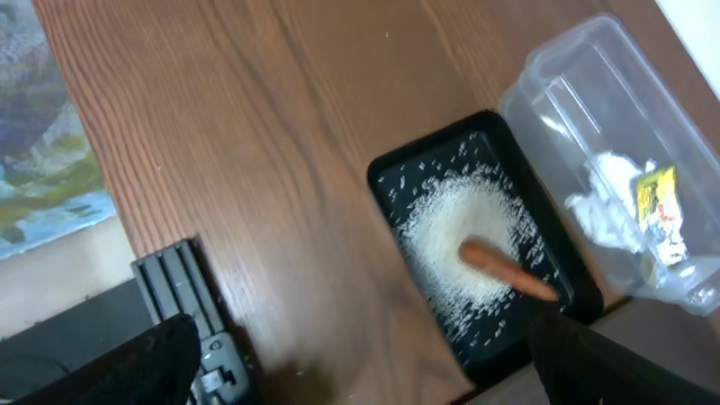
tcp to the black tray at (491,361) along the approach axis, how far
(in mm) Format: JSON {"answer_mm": 220}
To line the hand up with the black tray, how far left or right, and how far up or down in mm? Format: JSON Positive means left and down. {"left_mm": -145, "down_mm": 269}
